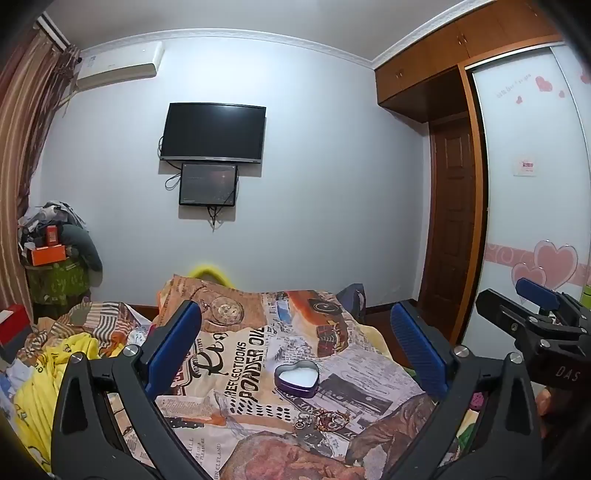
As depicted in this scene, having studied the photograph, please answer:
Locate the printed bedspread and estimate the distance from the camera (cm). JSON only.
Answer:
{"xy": [258, 354], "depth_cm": 51.4}

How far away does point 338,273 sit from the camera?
1885mm

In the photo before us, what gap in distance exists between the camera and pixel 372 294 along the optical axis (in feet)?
6.697

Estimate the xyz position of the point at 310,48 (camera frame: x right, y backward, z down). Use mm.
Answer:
(128, -1543, -1733)

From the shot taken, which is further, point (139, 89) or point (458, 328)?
point (139, 89)

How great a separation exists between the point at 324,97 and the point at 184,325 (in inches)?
78.94

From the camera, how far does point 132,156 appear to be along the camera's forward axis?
4.130 ft

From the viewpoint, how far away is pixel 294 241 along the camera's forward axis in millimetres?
1724

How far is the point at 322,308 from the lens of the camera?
3.059 feet

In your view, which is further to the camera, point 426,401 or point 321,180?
point 321,180

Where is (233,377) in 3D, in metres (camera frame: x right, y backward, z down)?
(-0.137, -0.414, 0.304)

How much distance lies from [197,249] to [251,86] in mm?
1301

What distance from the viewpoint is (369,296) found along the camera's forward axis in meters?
2.032

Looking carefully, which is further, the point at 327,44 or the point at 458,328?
the point at 327,44

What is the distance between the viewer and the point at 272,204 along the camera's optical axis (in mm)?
1635

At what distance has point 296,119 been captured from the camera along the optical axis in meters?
1.604

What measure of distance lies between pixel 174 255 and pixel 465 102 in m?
2.643

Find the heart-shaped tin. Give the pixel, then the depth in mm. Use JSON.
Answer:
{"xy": [297, 377], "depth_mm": 435}

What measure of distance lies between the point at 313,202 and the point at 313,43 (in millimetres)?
1507
